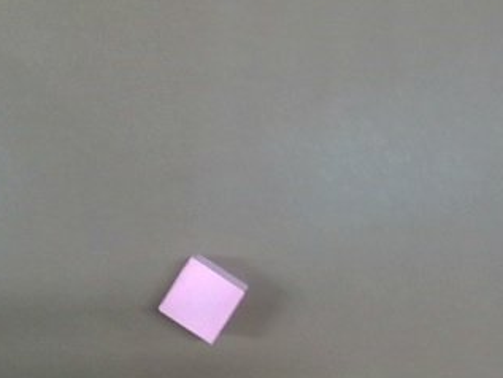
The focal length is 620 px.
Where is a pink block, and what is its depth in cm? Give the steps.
Location: (205, 294)
Opposite edges: (185, 326), (222, 269)
Size in the image = sqrt((222 - 185)^2 + (326 - 269)^2) = 68 px
Physical size ≈ 6.6 cm
Distance = focal length * physical size / size in the image = 620 * 6.6 / 68 = 60.2 cm
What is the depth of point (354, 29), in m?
0.665
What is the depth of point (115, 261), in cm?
65.1
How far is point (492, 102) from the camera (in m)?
0.671
